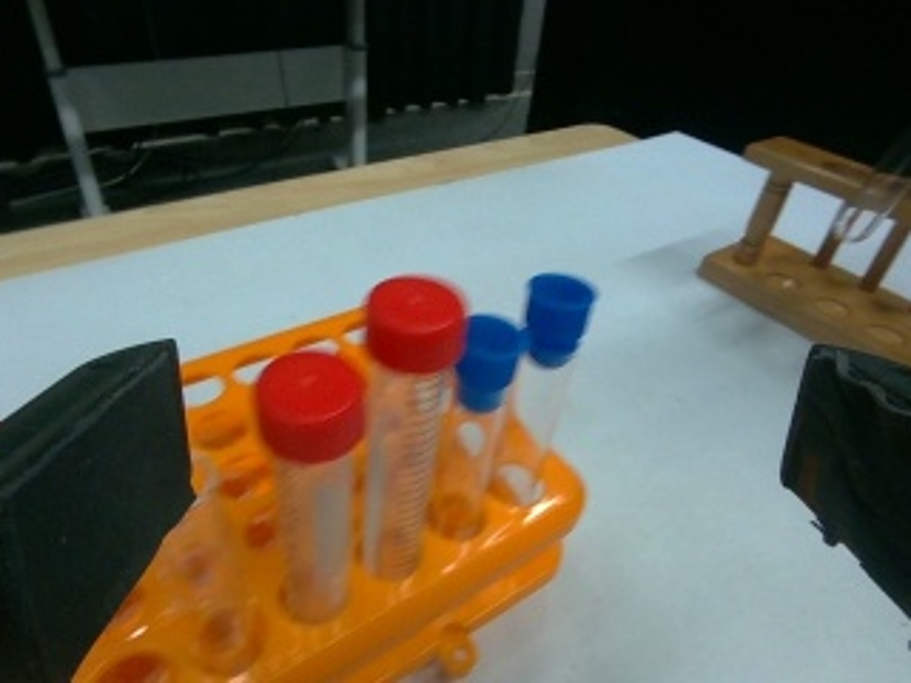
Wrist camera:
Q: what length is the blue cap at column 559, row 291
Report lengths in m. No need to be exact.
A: 0.02
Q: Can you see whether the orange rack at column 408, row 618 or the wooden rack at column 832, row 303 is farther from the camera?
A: wooden rack
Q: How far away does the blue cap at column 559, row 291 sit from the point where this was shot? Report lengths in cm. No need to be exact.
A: 15
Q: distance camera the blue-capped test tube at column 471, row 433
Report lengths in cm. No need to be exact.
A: 15
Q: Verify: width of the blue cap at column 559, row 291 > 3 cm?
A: no
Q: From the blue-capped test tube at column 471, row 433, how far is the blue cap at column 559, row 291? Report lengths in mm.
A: 40
